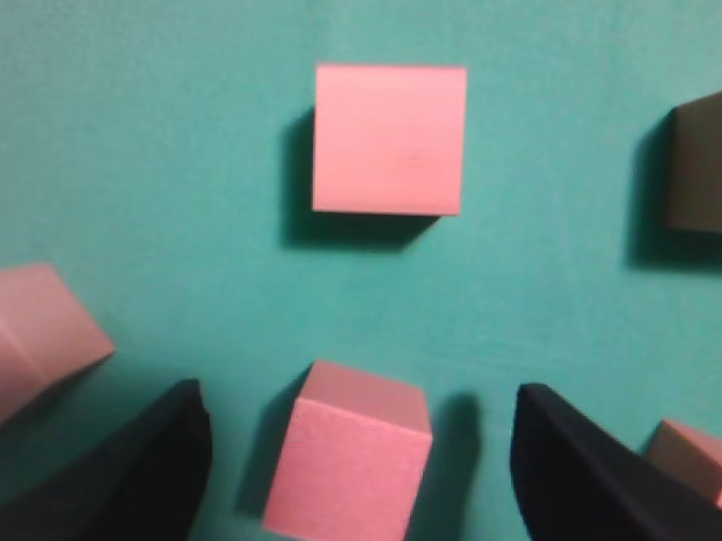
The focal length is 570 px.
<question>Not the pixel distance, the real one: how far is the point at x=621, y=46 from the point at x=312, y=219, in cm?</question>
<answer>8.9</answer>
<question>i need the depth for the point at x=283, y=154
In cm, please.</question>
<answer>14.7</answer>
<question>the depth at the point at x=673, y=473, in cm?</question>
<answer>14.0</answer>
